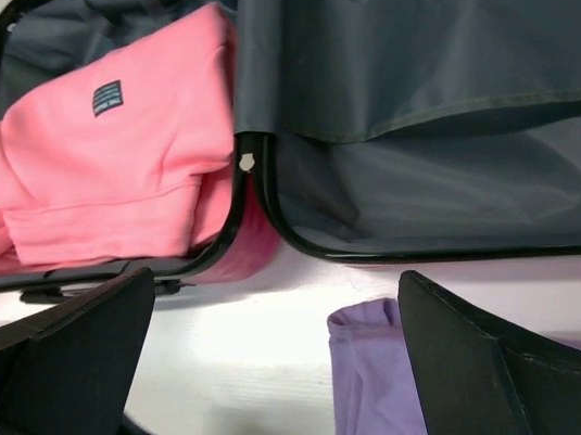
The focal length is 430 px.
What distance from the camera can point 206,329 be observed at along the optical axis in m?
0.464

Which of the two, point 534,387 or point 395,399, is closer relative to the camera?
point 534,387

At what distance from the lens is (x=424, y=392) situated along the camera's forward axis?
0.396ft

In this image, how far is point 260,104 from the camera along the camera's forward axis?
368 millimetres

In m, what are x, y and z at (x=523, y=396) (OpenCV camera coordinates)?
(0.038, 0.029, 0.068)

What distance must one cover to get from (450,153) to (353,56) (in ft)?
0.438

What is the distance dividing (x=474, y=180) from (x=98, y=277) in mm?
364

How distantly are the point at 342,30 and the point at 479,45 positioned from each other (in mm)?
137

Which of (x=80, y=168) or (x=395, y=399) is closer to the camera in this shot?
(x=395, y=399)

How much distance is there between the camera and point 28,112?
0.561 metres

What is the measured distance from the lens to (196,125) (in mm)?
419

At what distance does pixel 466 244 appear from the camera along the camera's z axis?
28.2 cm

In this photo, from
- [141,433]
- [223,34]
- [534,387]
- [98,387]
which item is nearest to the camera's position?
[534,387]

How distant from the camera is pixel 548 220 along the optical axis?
0.351 m

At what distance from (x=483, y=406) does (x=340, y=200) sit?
342 mm

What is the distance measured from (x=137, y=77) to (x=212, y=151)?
164 millimetres

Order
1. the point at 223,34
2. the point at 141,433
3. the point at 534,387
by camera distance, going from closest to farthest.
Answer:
the point at 534,387, the point at 141,433, the point at 223,34

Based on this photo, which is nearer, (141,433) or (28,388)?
(28,388)

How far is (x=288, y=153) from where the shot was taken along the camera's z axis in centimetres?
38.4

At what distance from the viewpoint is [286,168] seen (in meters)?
0.377

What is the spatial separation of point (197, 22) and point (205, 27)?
0.020m

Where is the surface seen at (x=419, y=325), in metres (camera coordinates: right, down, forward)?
(0.038, 0.032, 0.124)

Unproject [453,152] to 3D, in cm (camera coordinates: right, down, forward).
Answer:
(15.2, -6.1, 39.7)
